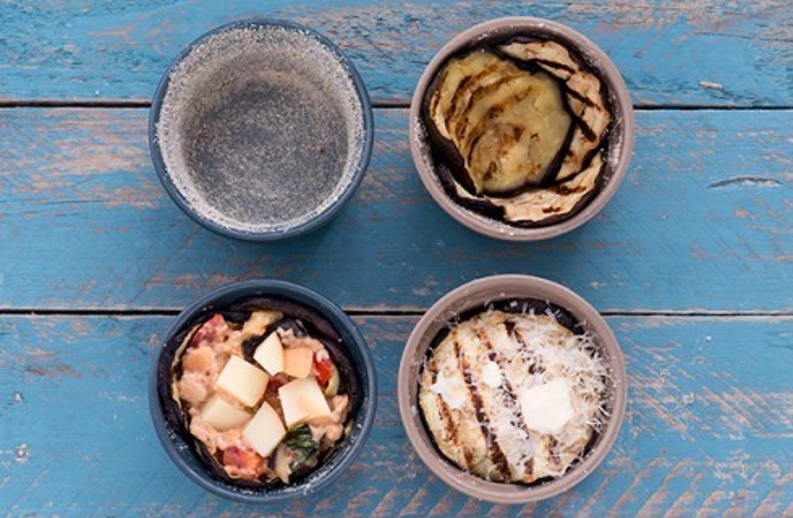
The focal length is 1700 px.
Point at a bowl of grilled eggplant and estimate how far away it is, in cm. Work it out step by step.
Location: (512, 389)
Endpoints: (408, 342), (615, 436)
Size in pixels = sqrt((615 - 408)**2 + (436 - 342)**2) = 227 px
Physical size ~ 10.1 cm
Depth = focal length * physical size / size in pixels = 1700 * 10.1 / 227 = 75.6 cm
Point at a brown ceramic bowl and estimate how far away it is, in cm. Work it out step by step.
Location: (483, 300)
Endpoints: (500, 502), (512, 275)
Size in pixels = sqrt((512 - 500)**2 + (502 - 275)**2) = 227 px
Physical size ~ 10.1 cm
Depth = focal length * physical size / size in pixels = 1700 * 10.1 / 227 = 75.6 cm
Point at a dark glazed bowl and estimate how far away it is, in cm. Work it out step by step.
Location: (326, 467)
Endpoints: (173, 460), (358, 331)
Size in pixels = sqrt((358 - 173)**2 + (460 - 331)**2) = 226 px
Physical size ~ 9.9 cm
Depth = focal length * physical size / size in pixels = 1700 * 9.9 / 226 = 74.5 cm
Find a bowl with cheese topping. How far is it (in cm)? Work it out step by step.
Location: (262, 392)
Endpoints: (149, 395), (374, 387)
Size in pixels = sqrt((374 - 149)**2 + (395 - 387)**2) = 225 px
Physical size ~ 9.9 cm
Depth = focal length * physical size / size in pixels = 1700 * 9.9 / 225 = 74.8 cm
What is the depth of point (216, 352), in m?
0.744
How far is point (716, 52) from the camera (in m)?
0.808
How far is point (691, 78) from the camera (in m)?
0.807
